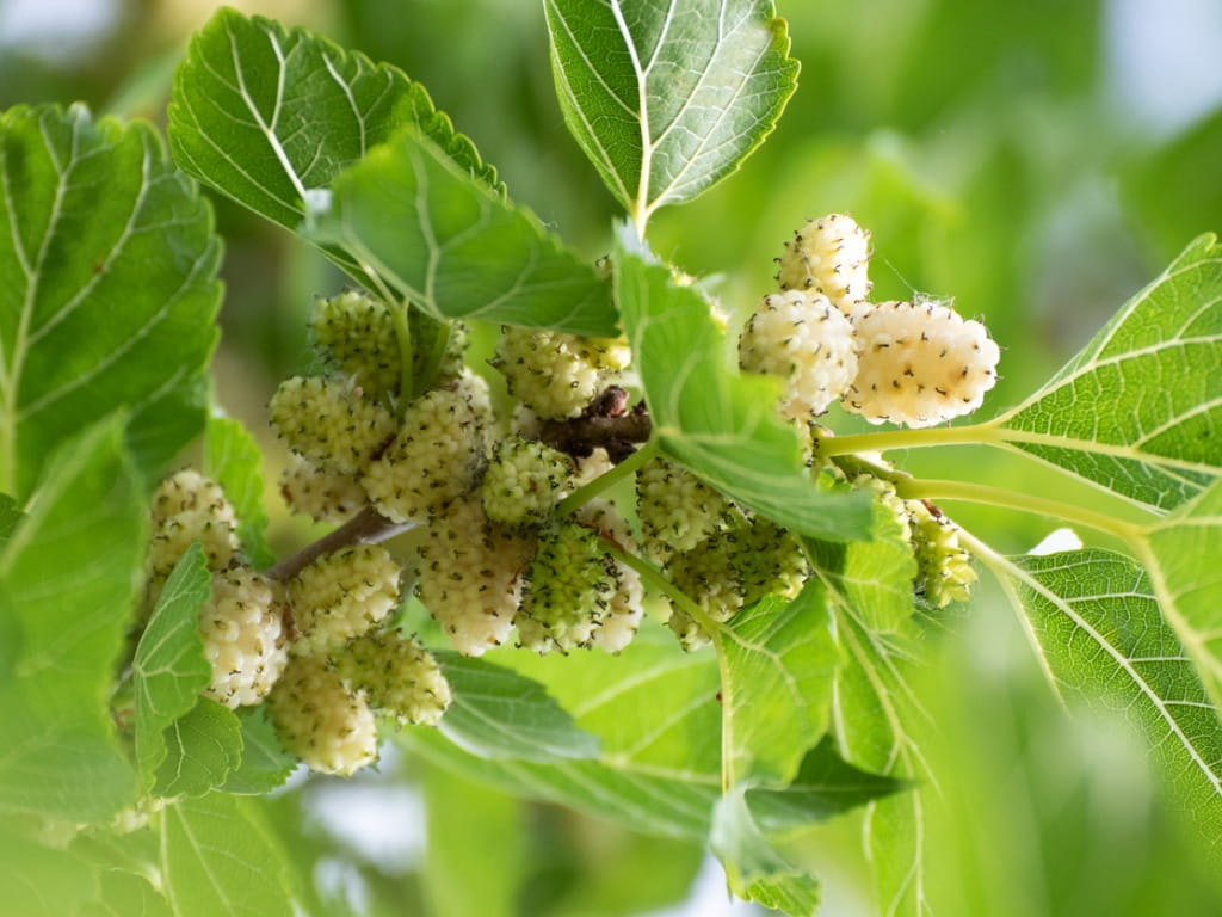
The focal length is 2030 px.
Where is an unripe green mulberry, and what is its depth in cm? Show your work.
Position in the image: (920, 364)
Endpoints: (857, 370), (1000, 355)
Apparent size = √((1000 - 857)² + (370 - 355)²) = 144 px
True size ≈ 2.0 cm
Distance from the camera = focal length · true size / apparent size = 2030 · 2.0 / 144 = 28.2 cm
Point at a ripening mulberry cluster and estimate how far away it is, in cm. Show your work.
Position in the image: (862, 339)
Endpoints: (769, 295), (983, 395)
Apparent size = √((983 - 769)² + (395 - 295)²) = 236 px
True size ≈ 3.3 cm
Distance from the camera = focal length · true size / apparent size = 2030 · 3.3 / 236 = 28.4 cm
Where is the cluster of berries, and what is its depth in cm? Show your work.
Position in the image: (298, 633)
Endpoints: (154, 504), (436, 721)
Apparent size = √((436 - 154)² + (721 - 504)²) = 356 px
True size ≈ 5.1 cm
Distance from the camera = focal length · true size / apparent size = 2030 · 5.1 / 356 = 29.1 cm
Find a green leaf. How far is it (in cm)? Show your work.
Position in the image: (291, 116)
Endpoints: (173, 97), (494, 170)
Apparent size = √((494 - 173)² + (170 - 97)²) = 329 px
True size ≈ 4.6 cm
Distance from the camera = focal length · true size / apparent size = 2030 · 4.6 / 329 = 28.4 cm
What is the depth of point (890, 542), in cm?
26.1
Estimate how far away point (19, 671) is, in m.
0.230
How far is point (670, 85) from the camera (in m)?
0.293
